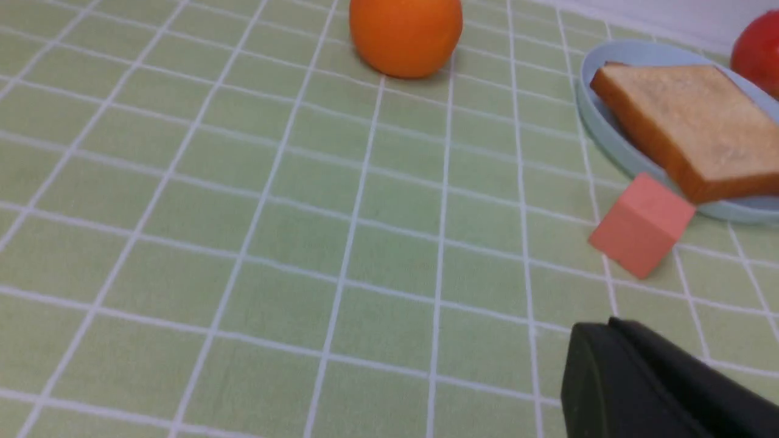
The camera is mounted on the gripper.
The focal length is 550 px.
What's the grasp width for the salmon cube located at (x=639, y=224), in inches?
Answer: 1.4 in
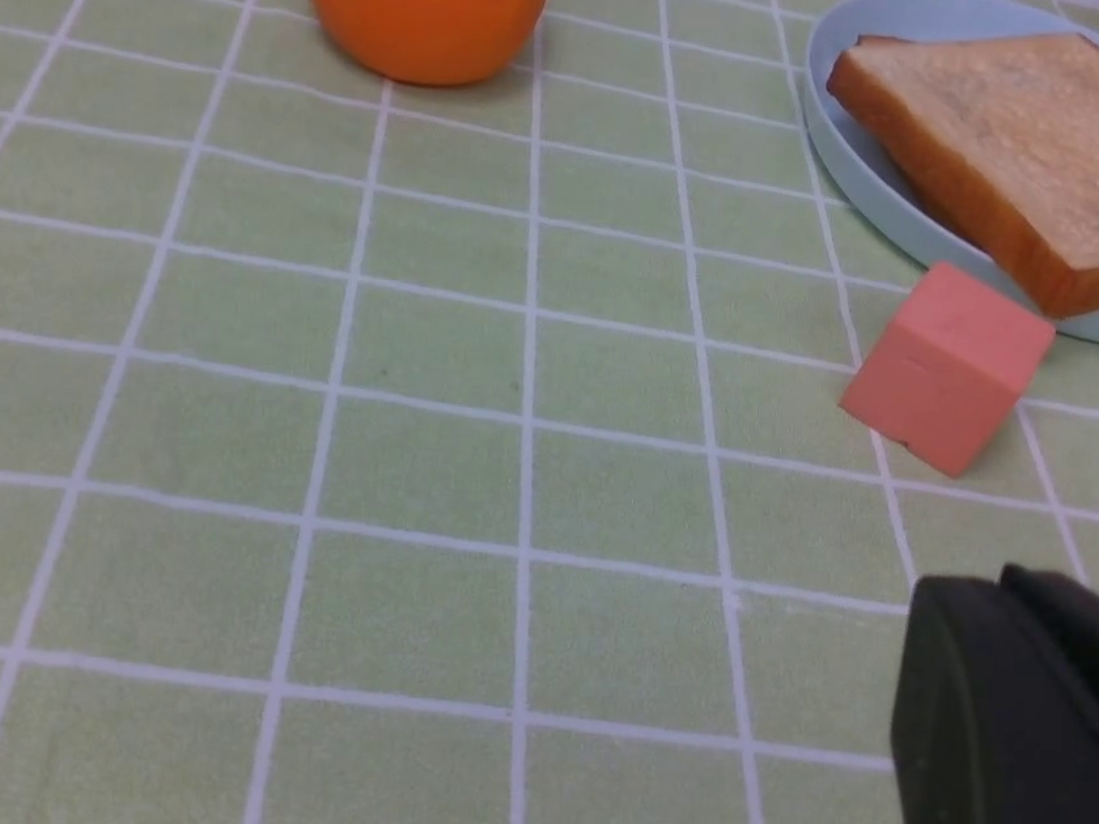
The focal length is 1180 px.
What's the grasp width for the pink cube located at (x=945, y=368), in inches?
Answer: 1.4 in
